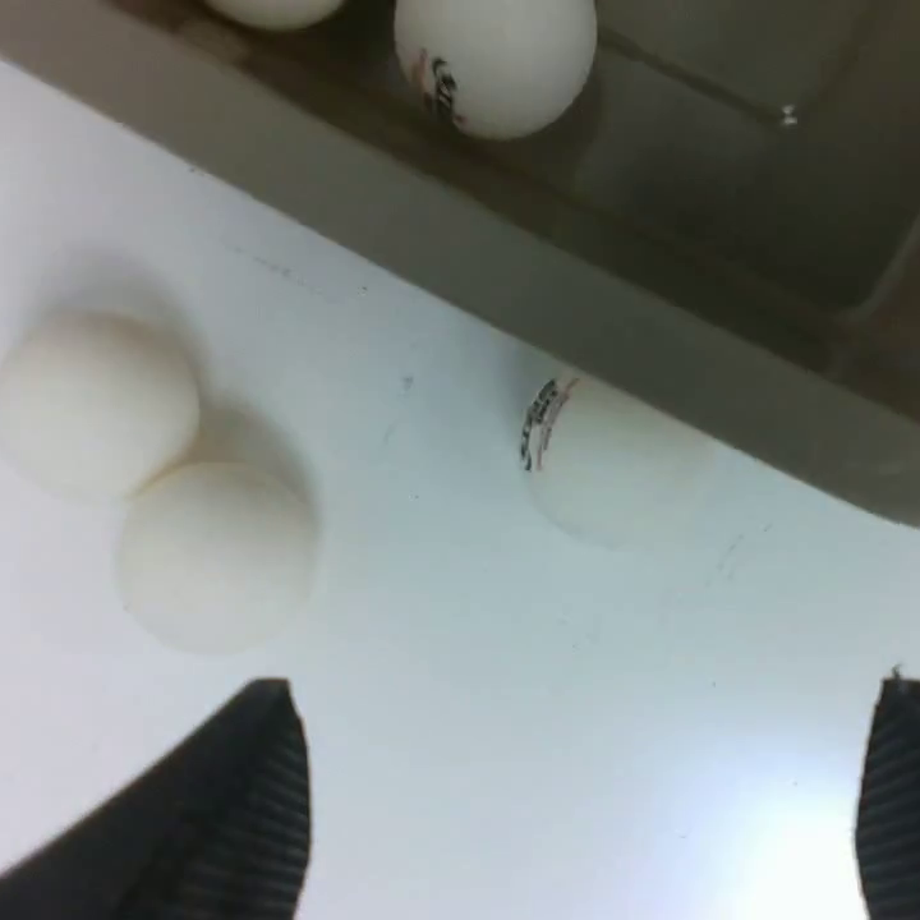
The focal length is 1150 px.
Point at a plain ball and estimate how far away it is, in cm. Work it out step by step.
Location: (220, 534)
Edges: (116, 558), (313, 558)
Apparent size = 313 - 116 = 197 px
Real size: about 3.9 cm
Depth = focal length * real size / apparent size = 1150 * 3.9 / 197 = 22.8 cm
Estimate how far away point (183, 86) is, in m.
0.150
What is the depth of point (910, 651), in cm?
25.2
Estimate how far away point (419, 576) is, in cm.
26.6
